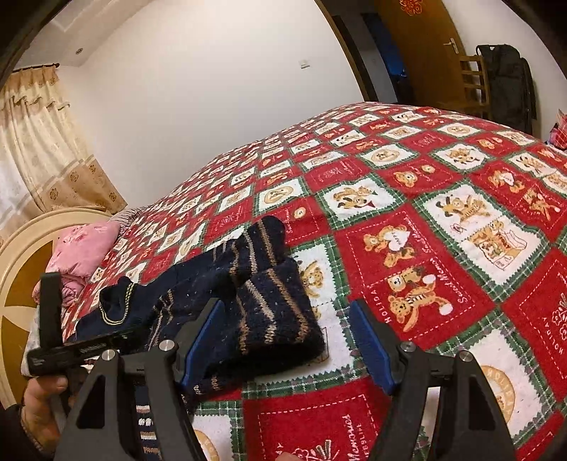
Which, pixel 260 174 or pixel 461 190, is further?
pixel 260 174

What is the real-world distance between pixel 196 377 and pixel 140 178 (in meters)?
2.201

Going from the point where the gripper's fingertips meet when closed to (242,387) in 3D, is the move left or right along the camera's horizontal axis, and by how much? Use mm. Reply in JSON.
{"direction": "left", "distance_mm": 32}

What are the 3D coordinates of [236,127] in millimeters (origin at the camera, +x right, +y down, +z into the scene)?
(-435, -1026, 1704)

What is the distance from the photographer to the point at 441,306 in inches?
4.49

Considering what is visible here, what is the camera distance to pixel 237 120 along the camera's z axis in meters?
1.673

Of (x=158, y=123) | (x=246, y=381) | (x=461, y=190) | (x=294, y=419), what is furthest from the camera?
(x=158, y=123)

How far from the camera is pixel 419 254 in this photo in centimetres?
15.5

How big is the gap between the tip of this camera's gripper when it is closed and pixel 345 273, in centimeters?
7.1

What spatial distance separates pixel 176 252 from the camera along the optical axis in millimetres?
386

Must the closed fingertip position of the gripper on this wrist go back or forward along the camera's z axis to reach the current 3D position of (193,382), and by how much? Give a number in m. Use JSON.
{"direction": "back", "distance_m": 0.065}

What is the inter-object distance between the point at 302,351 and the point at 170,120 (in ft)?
6.842

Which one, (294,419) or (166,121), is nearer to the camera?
(294,419)

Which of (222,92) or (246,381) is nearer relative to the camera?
(246,381)

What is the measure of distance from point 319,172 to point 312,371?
305mm

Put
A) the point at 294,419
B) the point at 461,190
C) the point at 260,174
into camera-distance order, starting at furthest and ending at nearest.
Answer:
the point at 260,174
the point at 461,190
the point at 294,419

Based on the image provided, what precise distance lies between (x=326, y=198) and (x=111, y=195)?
187.3 centimetres

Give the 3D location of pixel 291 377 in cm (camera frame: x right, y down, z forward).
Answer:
(0.4, 8.9, 12.5)

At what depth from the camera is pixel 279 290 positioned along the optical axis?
0.535ft

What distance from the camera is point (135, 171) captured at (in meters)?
1.625

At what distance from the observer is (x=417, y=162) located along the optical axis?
253 millimetres

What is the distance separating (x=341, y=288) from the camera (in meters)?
0.168

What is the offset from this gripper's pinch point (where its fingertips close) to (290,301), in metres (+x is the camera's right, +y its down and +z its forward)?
(0.002, 0.005, 0.021)

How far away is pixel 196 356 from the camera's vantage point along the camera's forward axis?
2.87 inches

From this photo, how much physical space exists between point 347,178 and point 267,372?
0.266 meters

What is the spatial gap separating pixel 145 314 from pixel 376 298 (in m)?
0.286

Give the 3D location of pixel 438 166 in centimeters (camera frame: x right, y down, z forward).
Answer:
(20.7, -10.5, 22.7)
